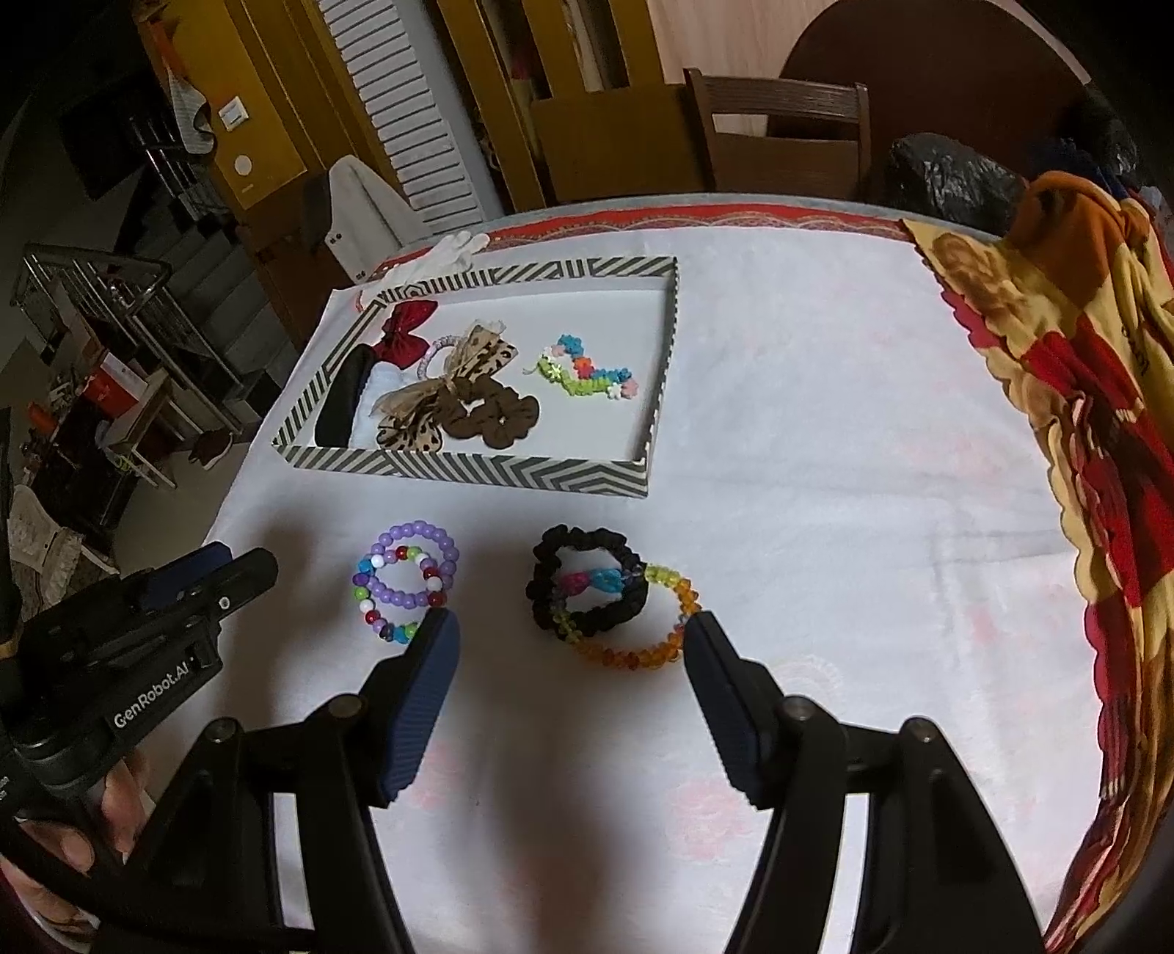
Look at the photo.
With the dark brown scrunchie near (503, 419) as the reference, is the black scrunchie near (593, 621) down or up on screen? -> down
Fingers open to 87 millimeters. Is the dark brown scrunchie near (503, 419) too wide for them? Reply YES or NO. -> NO.
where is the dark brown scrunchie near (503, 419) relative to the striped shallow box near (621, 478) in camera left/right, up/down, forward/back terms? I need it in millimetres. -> 75 to the left, 45 up, 59 forward
